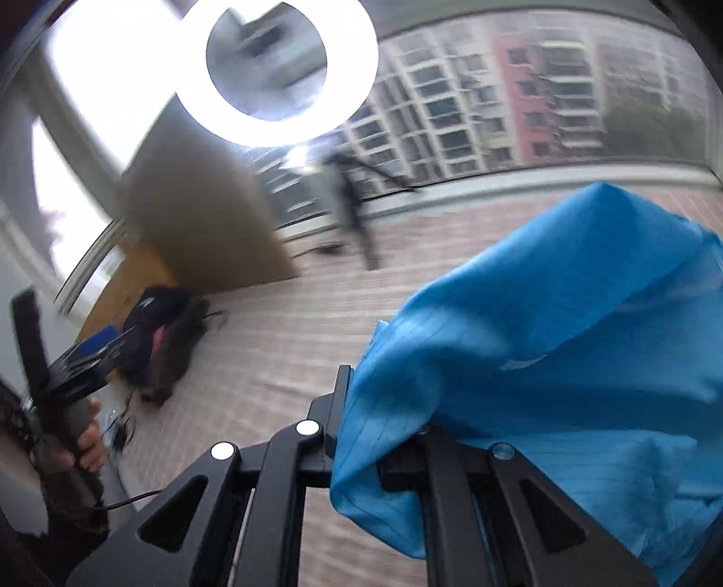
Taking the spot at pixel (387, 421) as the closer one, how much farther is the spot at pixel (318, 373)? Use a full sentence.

The spot at pixel (318, 373) is farther from the camera than the spot at pixel (387, 421) by 28.8cm.

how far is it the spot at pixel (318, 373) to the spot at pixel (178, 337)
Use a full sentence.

A string stretched from the spot at pixel (318, 373) to the spot at pixel (178, 337) would measure 40.0cm.

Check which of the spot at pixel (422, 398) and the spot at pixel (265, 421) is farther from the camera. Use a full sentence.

As for the spot at pixel (422, 398) and the spot at pixel (265, 421), the farther away is the spot at pixel (265, 421).

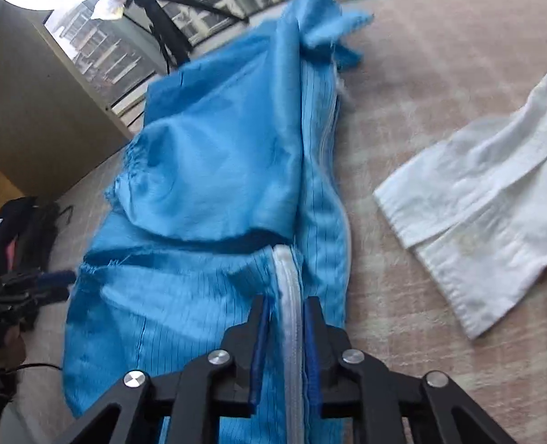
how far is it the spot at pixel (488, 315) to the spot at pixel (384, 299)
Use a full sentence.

A string stretched from the spot at pixel (488, 315) to the spot at pixel (384, 299) would measure 6.6cm.

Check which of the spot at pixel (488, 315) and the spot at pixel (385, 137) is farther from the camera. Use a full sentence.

As for the spot at pixel (488, 315) and the spot at pixel (385, 137), the farther away is the spot at pixel (385, 137).

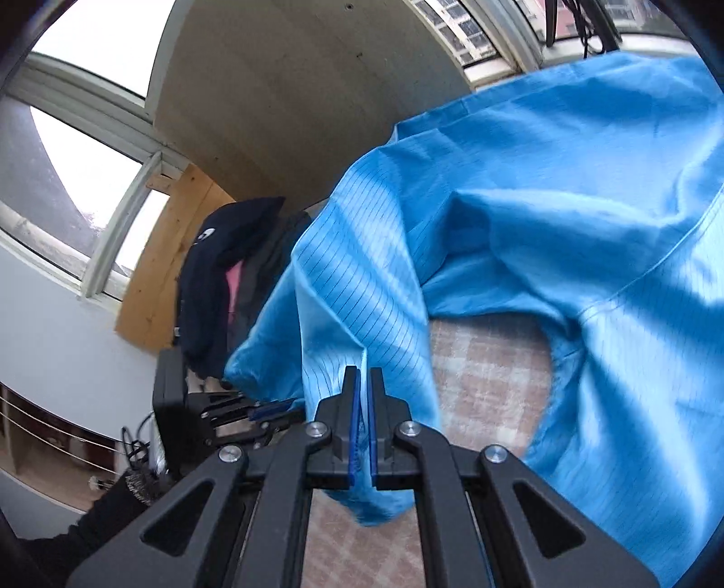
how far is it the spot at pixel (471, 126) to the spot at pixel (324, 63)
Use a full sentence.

A string stretched from the spot at pixel (471, 126) to the spot at pixel (324, 63) would measure 19.3cm.

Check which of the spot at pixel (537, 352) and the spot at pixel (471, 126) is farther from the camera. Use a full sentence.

As for the spot at pixel (537, 352) and the spot at pixel (471, 126), the farther away is the spot at pixel (471, 126).

